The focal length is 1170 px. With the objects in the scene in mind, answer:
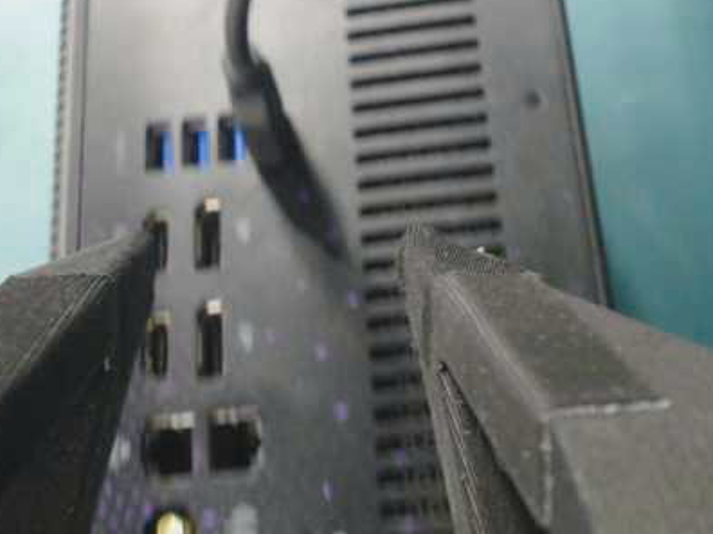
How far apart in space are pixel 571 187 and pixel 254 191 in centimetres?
6.6

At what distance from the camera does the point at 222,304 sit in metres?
0.24

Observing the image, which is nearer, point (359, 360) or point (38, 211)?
point (359, 360)

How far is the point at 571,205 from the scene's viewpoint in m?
0.24

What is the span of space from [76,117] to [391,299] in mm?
85

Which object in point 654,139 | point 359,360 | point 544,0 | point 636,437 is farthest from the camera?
point 654,139

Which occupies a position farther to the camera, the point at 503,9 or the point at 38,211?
the point at 38,211

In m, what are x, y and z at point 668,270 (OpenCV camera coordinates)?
(0.113, 0.001, 0.432)

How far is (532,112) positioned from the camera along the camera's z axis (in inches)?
9.79

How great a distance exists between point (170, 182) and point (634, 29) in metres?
0.27

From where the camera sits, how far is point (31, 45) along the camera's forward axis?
49.3cm

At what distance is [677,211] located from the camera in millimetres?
439

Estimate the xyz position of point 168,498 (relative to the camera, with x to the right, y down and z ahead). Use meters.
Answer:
(-0.037, 0.046, 0.229)

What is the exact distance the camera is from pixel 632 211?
0.44 metres

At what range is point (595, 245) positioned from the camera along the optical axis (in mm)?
234

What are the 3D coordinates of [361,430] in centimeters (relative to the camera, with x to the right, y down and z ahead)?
(0.1, 3.2, 22.9)

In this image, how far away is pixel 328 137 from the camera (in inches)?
9.94

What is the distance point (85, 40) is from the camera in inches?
10.61

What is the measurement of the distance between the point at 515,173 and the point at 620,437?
0.531ft

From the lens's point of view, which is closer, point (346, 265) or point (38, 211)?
point (346, 265)

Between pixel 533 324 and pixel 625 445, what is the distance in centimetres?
2.9

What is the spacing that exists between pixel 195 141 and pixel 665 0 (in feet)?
0.90

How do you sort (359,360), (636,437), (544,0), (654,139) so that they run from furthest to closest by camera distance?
(654,139)
(544,0)
(359,360)
(636,437)
